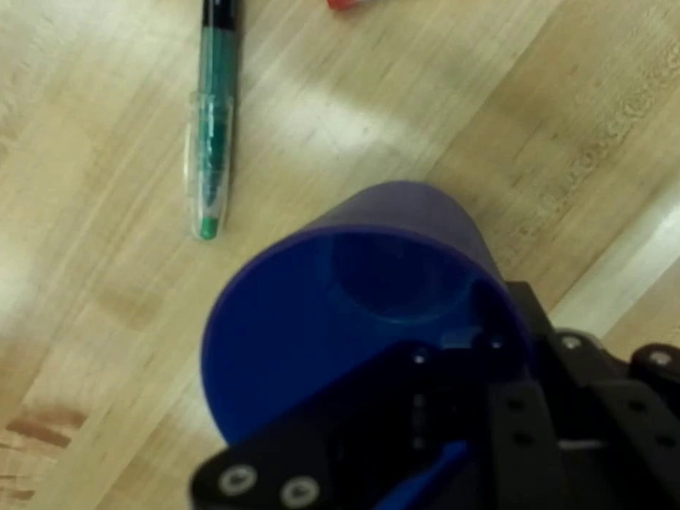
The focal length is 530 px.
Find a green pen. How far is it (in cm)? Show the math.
Pixel: (213, 119)
Endpoints: (193, 117), (235, 121)
Apparent size = sqrt((235 - 193)^2 + (121 - 117)^2) = 42 px
Actual size: about 1.5 cm
Distance from the camera = focal length * actual size / apparent size = 530 * 1.5 / 42 = 18.9 cm
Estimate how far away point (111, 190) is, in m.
0.214
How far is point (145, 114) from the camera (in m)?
0.206
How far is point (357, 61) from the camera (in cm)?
20.2
